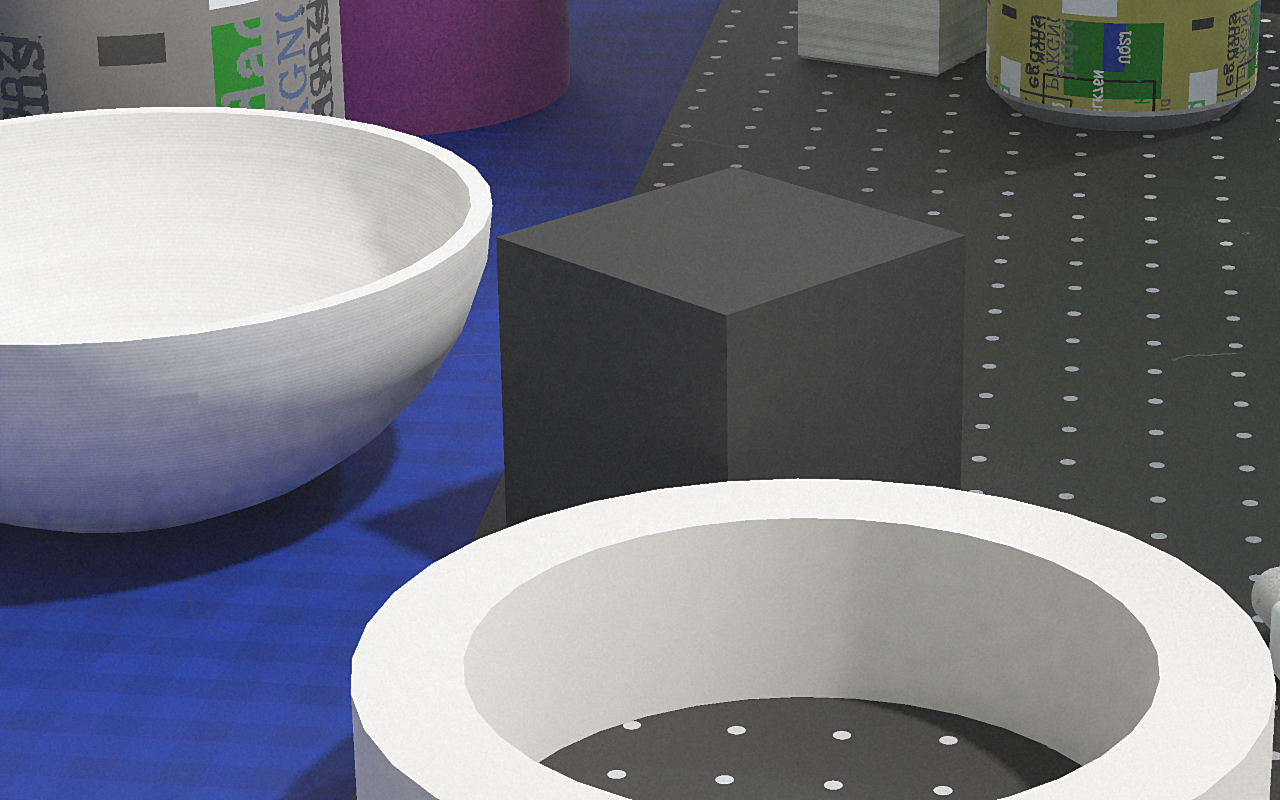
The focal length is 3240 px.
(1) If I'm looking through this camera, how far away is the surface at (888,201)? Measure in cm.
Solution: 58.5 cm
(2) I need to know: is the cube @ (727,344) over 17 cm from the camera? (Y/N)
Solution: Y
(3) what is distance between the surface at (1169,49) and the cube @ (727,344)
Measure in cm.
Solution: 23.8 cm
(4) the depth at the surface at (387,622)? Measure in cm.
Solution: 36.5 cm
(5) Please compare the surface at (309,311) and the surface at (407,119) and say which is nearer to the camera.
Solution: the surface at (309,311)
(6) How far into the scene is the surface at (1089,717), counting from the camera? Measure in cm.
Solution: 37.8 cm
(7) Need depth of the surface at (404,50) from the camera. Measure in cm.
Solution: 62.5 cm
